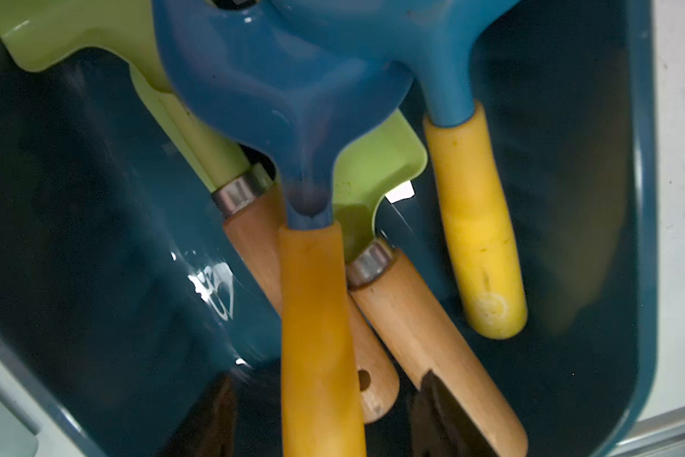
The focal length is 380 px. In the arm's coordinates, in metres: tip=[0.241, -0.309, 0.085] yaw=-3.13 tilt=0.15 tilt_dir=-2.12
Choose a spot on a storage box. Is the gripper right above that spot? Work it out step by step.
Storage box: pixel (642, 200)
Going straight down, the gripper lands at: (322, 396)
Gap right in the image ~ 0.081 m
Gap up in the image ~ 0.044 m
Image right, in the arm's axes = (cos(yaw), sin(yaw)) = (cos(-3.13), sin(-3.13)) = (-1.000, -0.012)
Image up, in the arm's axes = (-sin(yaw), cos(yaw)) = (0.012, -1.000)
Move = gap right * image right + gap up * image up = 0.081 * (-1.000, -0.012) + 0.044 * (0.012, -1.000) = (-0.080, -0.045) m
Goal = tip + move = (0.241, -0.309) + (-0.080, -0.045) = (0.161, -0.354) m
Distance to move = sqrt((-0.080)**2 + (-0.045)**2) = 0.092 m
Lined up (within 0.02 m)? 0.092 >= 0.02, so no
